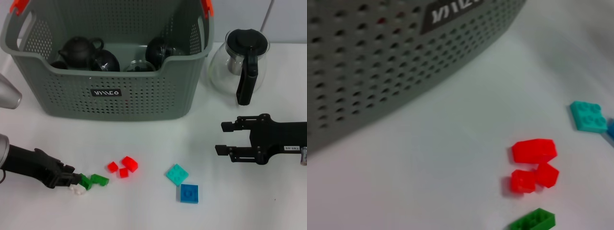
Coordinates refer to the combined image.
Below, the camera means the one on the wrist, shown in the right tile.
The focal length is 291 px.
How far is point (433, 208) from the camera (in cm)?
20.9
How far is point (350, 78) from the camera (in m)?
0.150
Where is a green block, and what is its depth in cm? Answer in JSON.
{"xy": [533, 221], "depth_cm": 22.0}
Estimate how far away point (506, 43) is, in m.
0.336
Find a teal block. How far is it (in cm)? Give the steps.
Pixel: (588, 117)
Edge pixels: (571, 115), (605, 119)
Size in the image = sqrt((605 - 571)**2 + (119 - 115)**2) = 34 px
Real size ~ 3.4 cm
Distance = focal length * real size / size in the image = 291 * 3.4 / 34 = 29.1 cm
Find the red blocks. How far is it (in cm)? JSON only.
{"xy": [545, 174], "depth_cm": 24.6}
